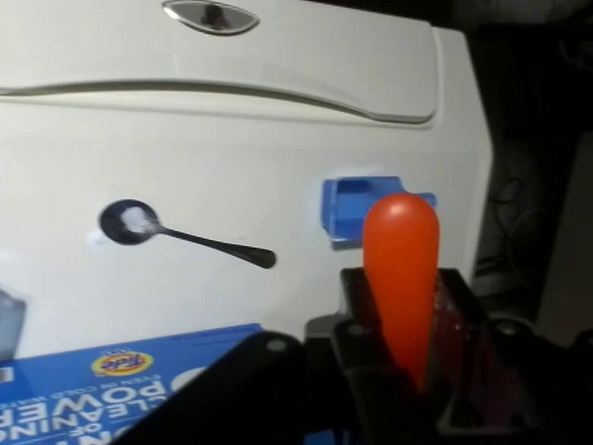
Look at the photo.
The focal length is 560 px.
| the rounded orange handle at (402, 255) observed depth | 6.0 in |
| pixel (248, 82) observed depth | 21.0 in |
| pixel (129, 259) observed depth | 19.5 in |
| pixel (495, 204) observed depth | 75.2 in |
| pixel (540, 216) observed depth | 78.8 in |
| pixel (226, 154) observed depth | 20.5 in |
